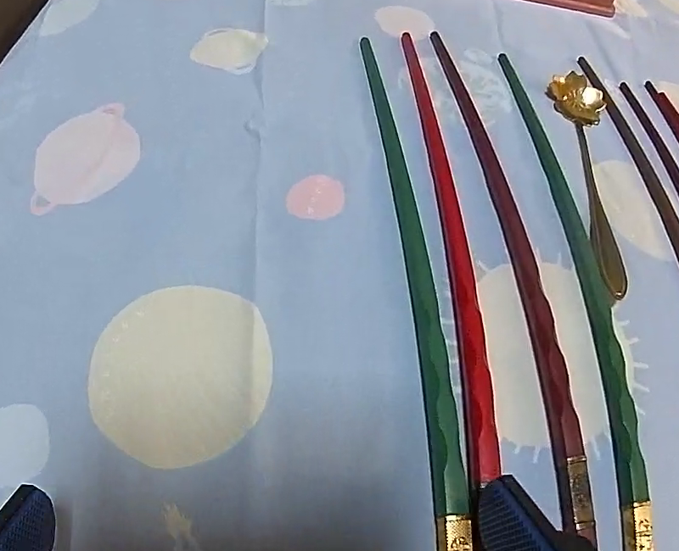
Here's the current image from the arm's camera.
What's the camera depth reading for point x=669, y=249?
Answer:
17.4 cm.
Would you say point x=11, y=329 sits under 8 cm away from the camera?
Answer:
No.
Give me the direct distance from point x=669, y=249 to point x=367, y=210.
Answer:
12.0 cm.
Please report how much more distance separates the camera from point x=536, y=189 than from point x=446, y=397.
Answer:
4.7 cm.
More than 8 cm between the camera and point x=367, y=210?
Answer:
Yes.
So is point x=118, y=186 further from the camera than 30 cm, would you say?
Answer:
No.
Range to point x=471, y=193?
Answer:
17.7 cm.
